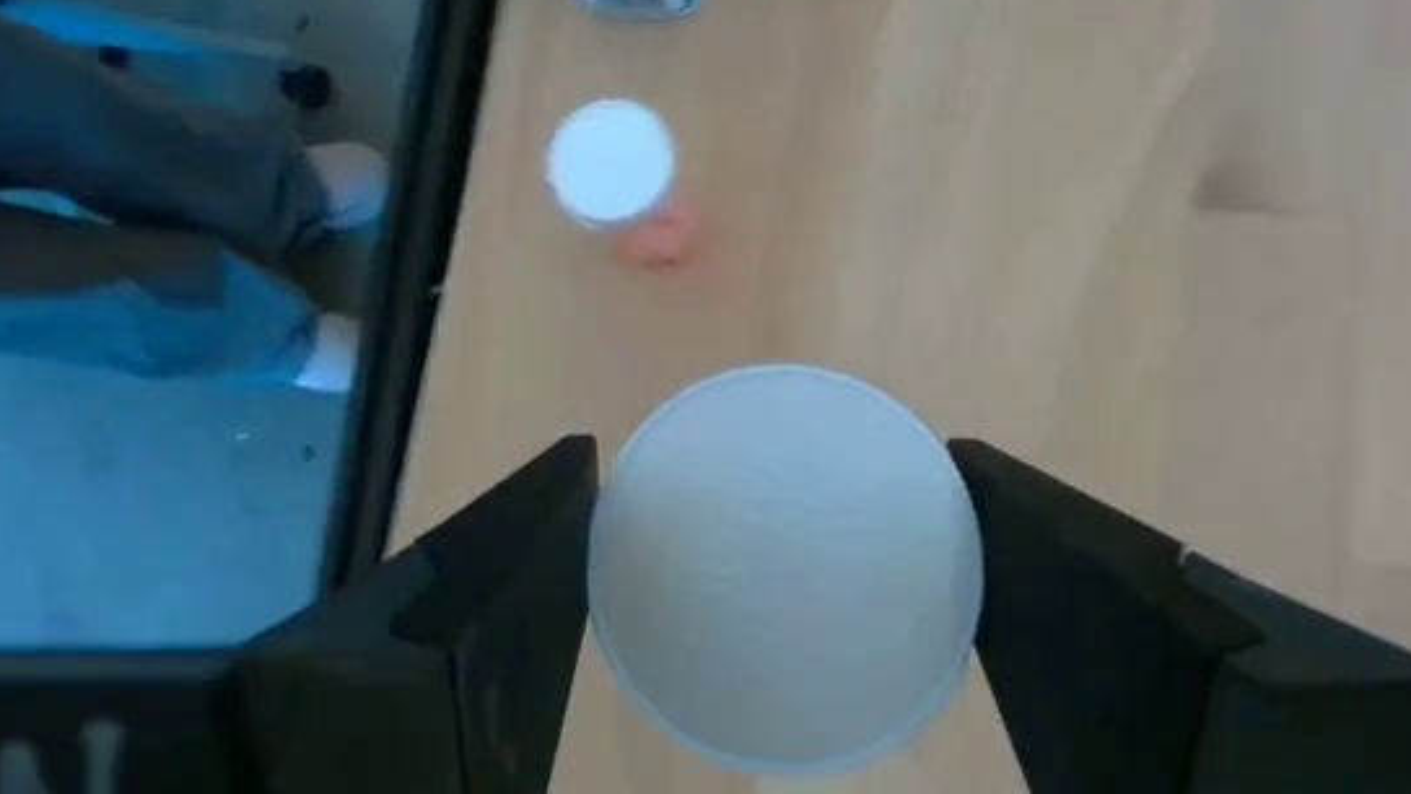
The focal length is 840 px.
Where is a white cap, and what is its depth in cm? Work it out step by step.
Location: (610, 162)
Opposite edges: (553, 190), (667, 133)
Apparent span = √((667 − 553)² + (190 − 133)²) = 127 px
Actual span ≈ 2.7 cm
Distance from the camera = focal length × actual span ÷ apparent span = 840 × 2.7 ÷ 127 = 17.9 cm
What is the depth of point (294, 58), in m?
1.19
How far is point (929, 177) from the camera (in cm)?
22.7
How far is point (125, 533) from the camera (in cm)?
118.7
